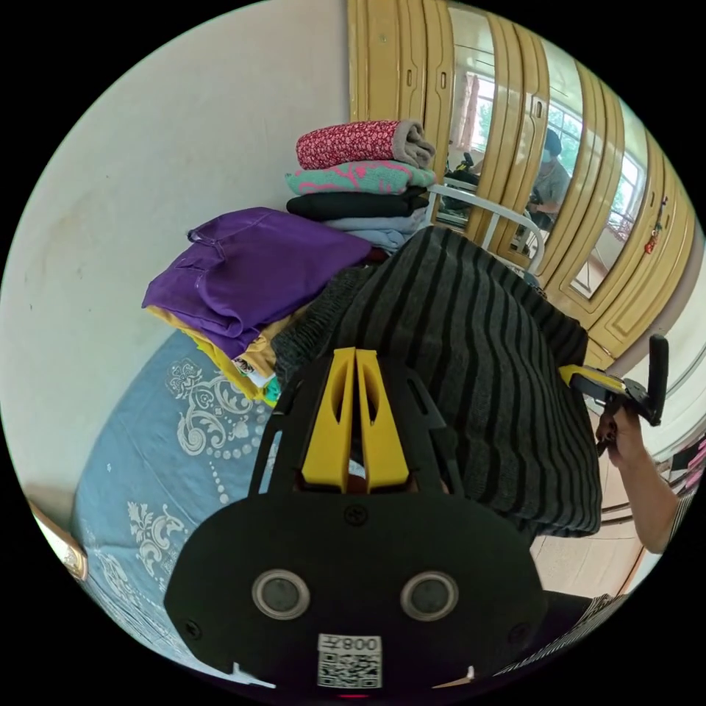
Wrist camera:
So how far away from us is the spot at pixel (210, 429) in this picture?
approximately 0.379 meters
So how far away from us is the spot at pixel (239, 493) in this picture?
approximately 0.315 meters
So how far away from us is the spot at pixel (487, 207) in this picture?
approximately 0.545 meters
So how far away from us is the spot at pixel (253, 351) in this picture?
approximately 0.236 meters
